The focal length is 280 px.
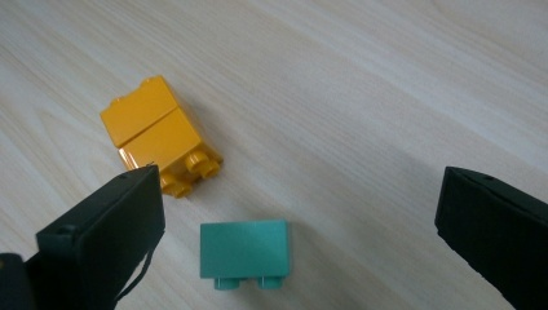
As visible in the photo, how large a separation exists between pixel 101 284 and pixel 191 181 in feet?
0.25

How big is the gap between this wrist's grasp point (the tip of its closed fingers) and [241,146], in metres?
0.04

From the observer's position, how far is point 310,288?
0.402 feet

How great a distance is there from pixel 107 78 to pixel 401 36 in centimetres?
16.6

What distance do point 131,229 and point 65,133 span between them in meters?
0.12

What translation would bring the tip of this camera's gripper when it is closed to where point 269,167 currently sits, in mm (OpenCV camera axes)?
(-11, 0, 26)

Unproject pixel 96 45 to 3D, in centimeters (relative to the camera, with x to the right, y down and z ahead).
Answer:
(-10.8, -6.7, 17.1)

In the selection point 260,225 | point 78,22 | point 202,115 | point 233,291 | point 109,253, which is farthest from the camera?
point 78,22

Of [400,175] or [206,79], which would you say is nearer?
[400,175]

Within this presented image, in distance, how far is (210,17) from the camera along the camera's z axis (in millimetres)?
166

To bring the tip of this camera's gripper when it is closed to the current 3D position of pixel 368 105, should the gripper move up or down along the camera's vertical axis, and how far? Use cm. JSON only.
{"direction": "up", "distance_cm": 3.1}

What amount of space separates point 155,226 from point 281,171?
0.07m

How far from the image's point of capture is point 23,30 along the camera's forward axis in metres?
0.18

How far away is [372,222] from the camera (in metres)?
0.13

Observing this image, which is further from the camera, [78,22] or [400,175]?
[78,22]

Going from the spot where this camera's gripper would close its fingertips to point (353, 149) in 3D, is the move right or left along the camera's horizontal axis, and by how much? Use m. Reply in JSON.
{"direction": "right", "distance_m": 0.030}

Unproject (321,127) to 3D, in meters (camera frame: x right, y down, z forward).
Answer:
(0.024, -0.014, 0.141)

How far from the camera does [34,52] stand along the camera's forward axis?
0.575ft

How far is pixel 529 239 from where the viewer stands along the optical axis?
6.0cm

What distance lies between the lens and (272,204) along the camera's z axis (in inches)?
5.27

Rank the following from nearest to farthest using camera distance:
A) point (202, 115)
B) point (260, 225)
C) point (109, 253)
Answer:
point (109, 253)
point (260, 225)
point (202, 115)

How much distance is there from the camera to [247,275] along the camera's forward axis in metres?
0.10

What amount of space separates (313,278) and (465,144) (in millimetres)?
94

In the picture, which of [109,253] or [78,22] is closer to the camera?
[109,253]

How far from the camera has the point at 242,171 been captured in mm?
140

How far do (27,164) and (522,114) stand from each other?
0.840 ft

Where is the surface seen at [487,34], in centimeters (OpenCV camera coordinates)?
(11.0, -6.2, 14.3)
